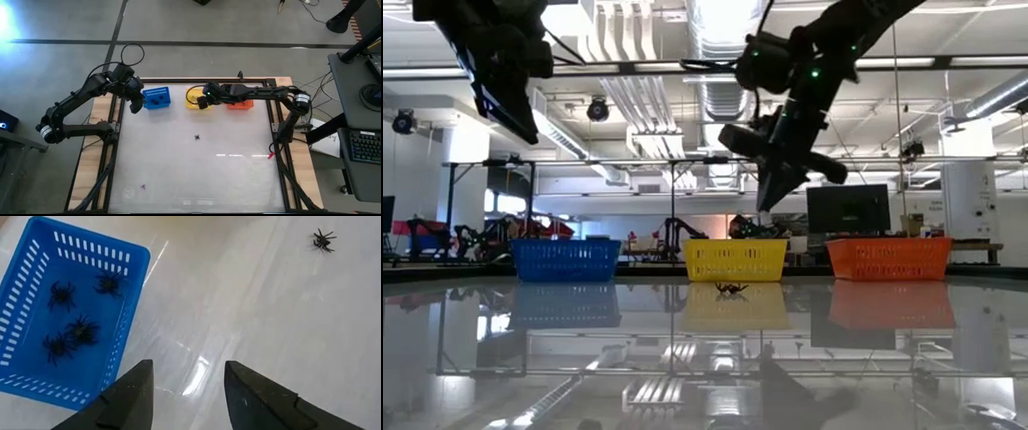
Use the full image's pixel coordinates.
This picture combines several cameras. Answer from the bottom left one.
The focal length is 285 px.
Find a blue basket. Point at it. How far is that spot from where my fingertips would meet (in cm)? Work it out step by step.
Where the fingertips would meet: pixel (190, 372), depth ≈ 11.0 cm
Blue basket: pixel (14, 294), depth ≈ 25.2 cm
Ahead = object depth - fingertip depth = 25.2 - 11.0 = 14.2 cm
Right of the fingertips ≈ -14.4 cm
Down from the fingertips ≈ -4.5 cm
Straight-line distance = sqrt(ahead^2 + right^2 + down^2) = sqrt(14.2^2 + (-14.4)^2 + (-4.5)^2) = 20.7 cm
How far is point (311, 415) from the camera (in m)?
0.07
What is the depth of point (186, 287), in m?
0.32
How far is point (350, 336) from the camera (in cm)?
34.1
